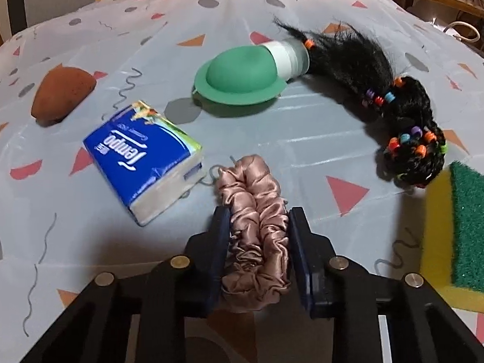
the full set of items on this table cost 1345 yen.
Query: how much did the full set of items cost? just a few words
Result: 1345 yen
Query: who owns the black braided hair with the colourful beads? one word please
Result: unknown
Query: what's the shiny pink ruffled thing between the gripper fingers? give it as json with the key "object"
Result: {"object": "scrunchie"}
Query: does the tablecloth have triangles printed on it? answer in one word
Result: yes
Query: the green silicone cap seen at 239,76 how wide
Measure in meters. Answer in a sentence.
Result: The breadth of the green silicone cap seen at 239,76 is about 0.058 meters.
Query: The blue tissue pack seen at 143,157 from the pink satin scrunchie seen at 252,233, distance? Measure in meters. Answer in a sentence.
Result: The vector from the blue tissue pack seen at 143,157 to the pink satin scrunchie seen at 252,233 has a length of 0.070 meters.
